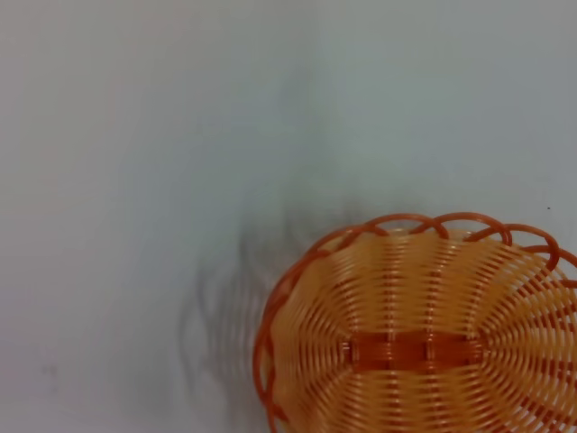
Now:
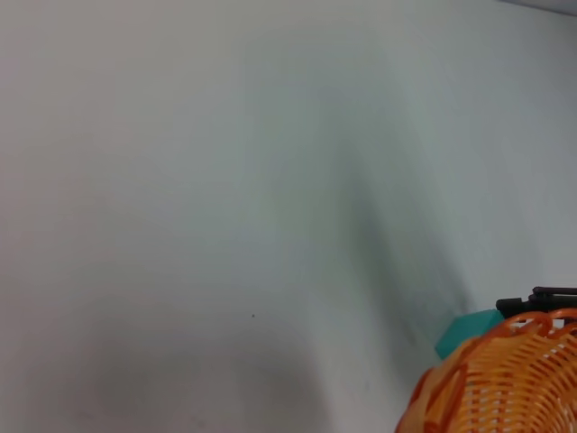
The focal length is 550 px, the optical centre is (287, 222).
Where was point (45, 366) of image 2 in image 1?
[334, 221]
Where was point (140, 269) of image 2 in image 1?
[425, 138]
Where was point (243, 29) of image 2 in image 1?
out of view
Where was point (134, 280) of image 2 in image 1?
[419, 149]
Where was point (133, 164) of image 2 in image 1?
[428, 26]
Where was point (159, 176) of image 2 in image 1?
[452, 41]
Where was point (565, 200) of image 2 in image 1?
out of view
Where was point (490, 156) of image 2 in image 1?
out of view
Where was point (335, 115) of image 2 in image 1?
out of view
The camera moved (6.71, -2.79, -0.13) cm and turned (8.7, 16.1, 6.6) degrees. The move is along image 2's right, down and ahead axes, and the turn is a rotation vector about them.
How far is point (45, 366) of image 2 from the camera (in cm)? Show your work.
Same point in image 1: (334, 221)
Lens distortion: small
Without the rotation = (334, 221) rotated by (-8.7, -16.1, -6.6) degrees = (182, 310)
Parallax in x = 182 - 45 = 137 px
Pixels from centre = 182 - 287 = -105 px
Depth = (focal length * move right - pixels from centre * move ahead) / parallax = (550 * 6.71 - (-105) * (-0.13)) / 137 = (3690.5 - 13.65) / 137 = 3676.85 / 137 = 26.8 cm
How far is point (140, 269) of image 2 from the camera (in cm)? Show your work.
Same point in image 1: (425, 138)
Lens distortion: small
Without the rotation = (425, 138) rotated by (-8.7, -16.1, -6.6) degrees = (262, 218)
Parallax in x = 262 - 140 = 122 px
Pixels from centre = 262 - 287 = -25 px
Depth = (focal length * move right - pixels from centre * move ahead) / parallax = (550 * 6.71 - (-25) * (-0.13)) / 122 = (3690.5 - 3.25) / 122 = 3687.25 / 122 = 30.2 cm
